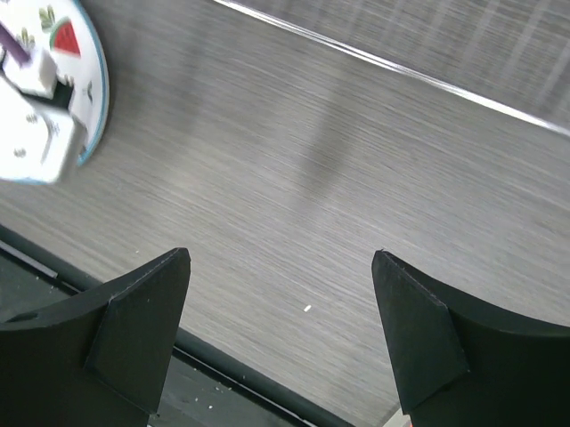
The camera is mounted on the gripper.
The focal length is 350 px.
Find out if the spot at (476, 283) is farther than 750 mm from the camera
no
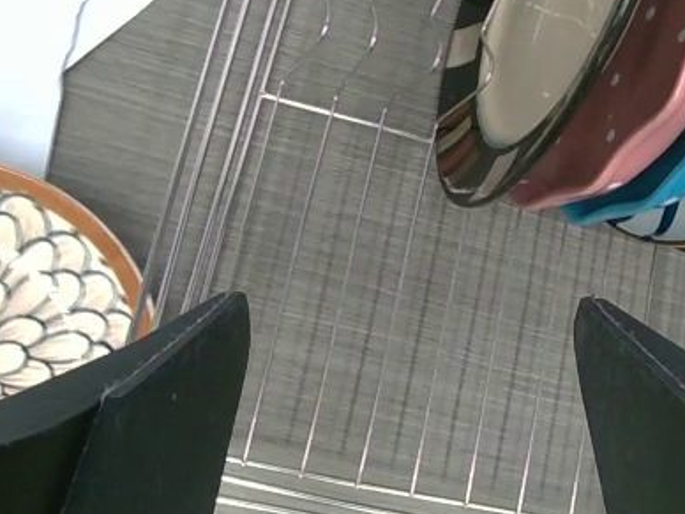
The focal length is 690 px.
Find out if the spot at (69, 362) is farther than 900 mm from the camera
no
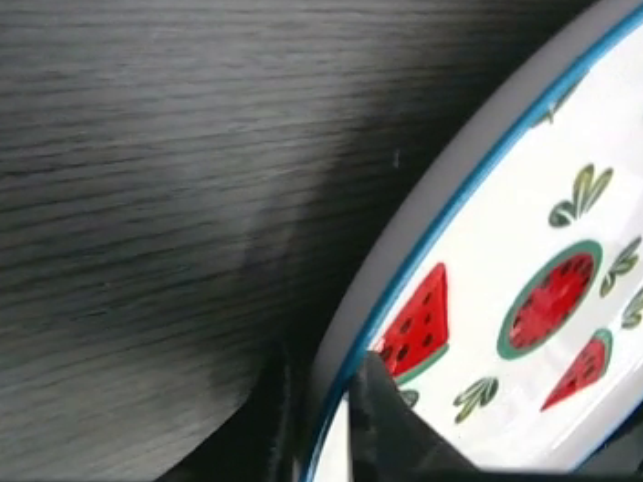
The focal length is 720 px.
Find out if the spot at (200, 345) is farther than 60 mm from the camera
yes
